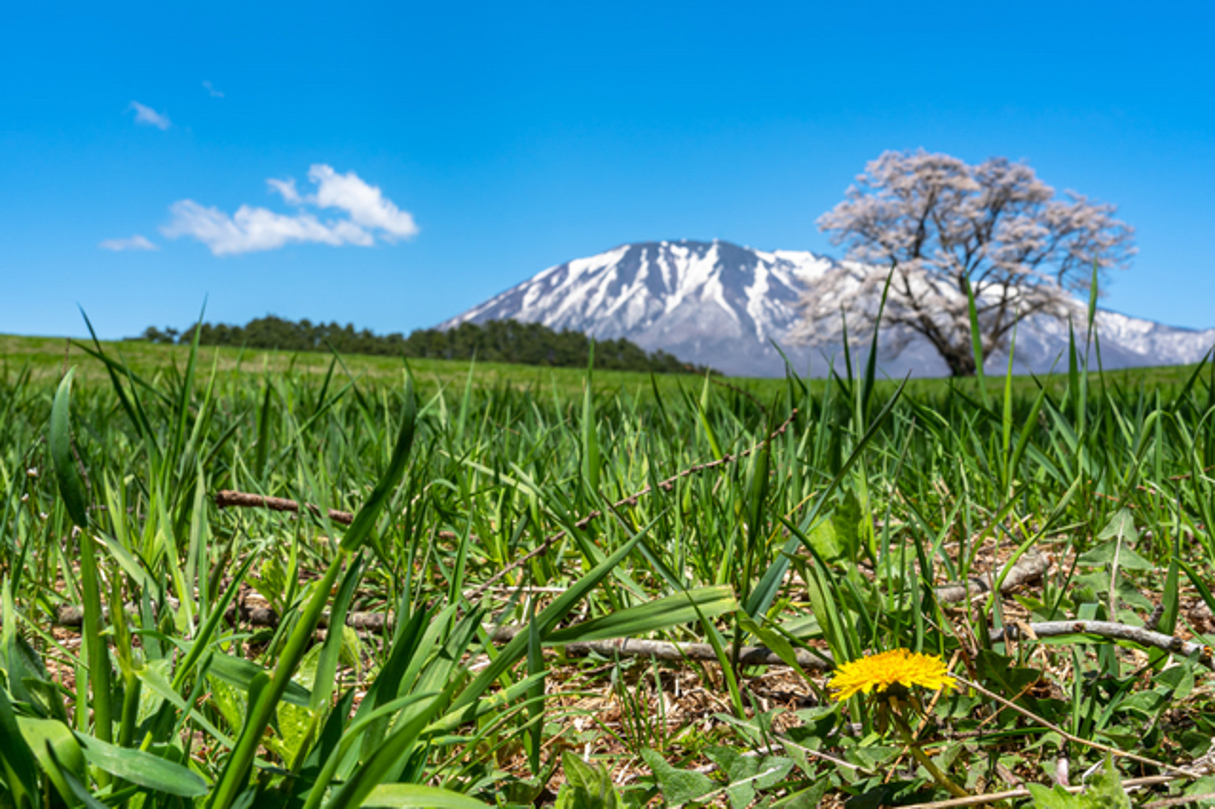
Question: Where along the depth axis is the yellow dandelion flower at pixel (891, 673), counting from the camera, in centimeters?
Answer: ~30.0cm.

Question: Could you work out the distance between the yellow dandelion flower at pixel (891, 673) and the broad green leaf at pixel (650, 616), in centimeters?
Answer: ~8.5cm.

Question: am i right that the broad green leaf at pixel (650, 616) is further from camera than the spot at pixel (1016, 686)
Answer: No.

